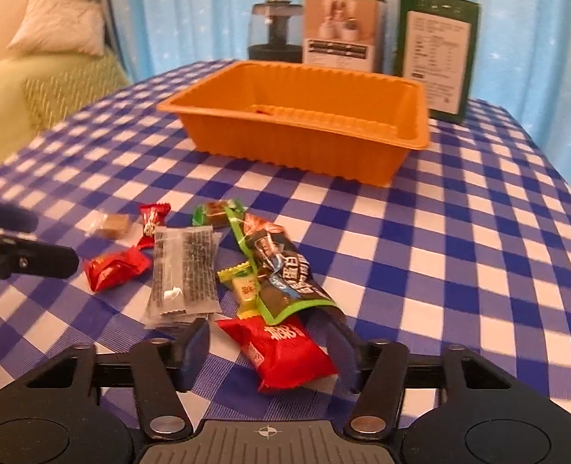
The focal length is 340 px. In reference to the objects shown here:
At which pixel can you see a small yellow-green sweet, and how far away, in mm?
(243, 287), 209 mm

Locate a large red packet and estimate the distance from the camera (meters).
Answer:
[284,353], 0.152 meters

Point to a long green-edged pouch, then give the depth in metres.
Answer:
(282, 271), 0.200 metres

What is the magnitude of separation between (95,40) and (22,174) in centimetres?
117.7

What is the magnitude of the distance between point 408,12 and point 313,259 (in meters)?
0.414

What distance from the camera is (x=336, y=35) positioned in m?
0.542

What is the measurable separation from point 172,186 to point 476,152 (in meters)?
0.375

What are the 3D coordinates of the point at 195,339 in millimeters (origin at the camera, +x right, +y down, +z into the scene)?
(-28, 33, 101)

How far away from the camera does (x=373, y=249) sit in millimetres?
257

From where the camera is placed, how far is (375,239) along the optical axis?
26.6 centimetres

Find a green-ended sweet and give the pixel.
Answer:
[218, 211]

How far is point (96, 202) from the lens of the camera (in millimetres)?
303

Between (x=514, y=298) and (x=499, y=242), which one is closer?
(x=514, y=298)

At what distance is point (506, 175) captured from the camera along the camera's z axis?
360 millimetres

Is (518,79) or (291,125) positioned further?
(518,79)

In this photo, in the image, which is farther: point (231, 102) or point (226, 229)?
point (231, 102)

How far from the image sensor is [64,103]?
1042 mm

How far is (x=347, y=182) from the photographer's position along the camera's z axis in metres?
0.332

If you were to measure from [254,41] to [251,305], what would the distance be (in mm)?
655

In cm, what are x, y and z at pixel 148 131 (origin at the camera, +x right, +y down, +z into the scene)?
(-18.8, -14.2, 43.6)

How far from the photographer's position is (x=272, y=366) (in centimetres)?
14.9
